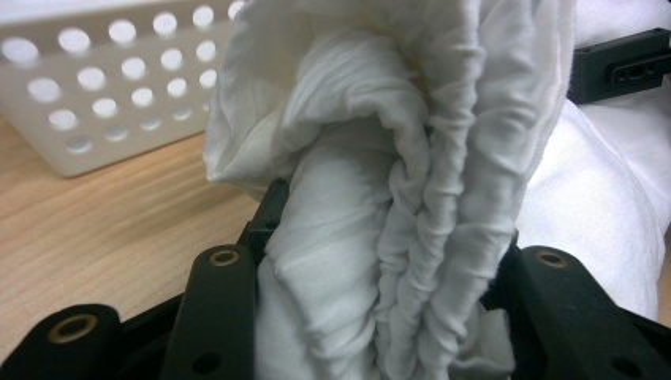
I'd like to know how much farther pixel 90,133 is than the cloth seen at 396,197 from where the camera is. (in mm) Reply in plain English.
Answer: Relative to the cloth seen at 396,197, pixel 90,133 is further back by 72 millimetres.
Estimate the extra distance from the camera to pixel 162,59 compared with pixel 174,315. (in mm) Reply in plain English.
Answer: Relative to pixel 174,315, pixel 162,59 is further back by 70 millimetres.
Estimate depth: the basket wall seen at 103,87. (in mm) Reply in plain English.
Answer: The depth of the basket wall seen at 103,87 is 131 millimetres.
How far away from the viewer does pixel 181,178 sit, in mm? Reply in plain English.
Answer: Pixel 181,178 is at a depth of 170 millimetres.
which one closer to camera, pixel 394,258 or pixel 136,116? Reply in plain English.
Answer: In the depth comparison of pixel 394,258 and pixel 136,116, the closer one is pixel 394,258.
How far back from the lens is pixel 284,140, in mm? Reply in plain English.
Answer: Pixel 284,140 is at a depth of 85 millimetres.
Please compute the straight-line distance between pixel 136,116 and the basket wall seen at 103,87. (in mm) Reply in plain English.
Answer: Taking depth into account, pixel 136,116 and the basket wall seen at 103,87 are 21 millimetres apart.
